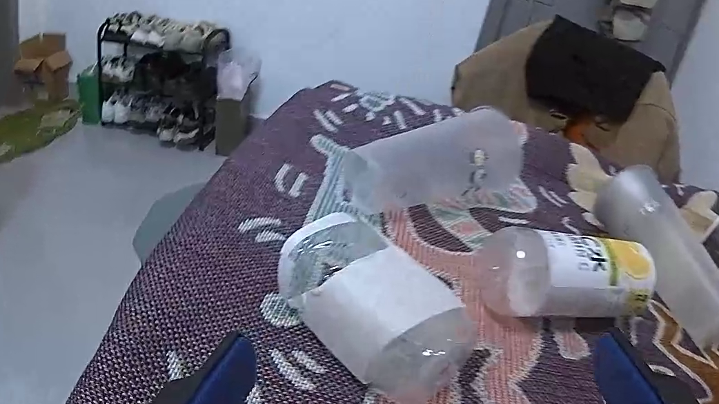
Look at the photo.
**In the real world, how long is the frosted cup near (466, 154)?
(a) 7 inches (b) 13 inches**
a

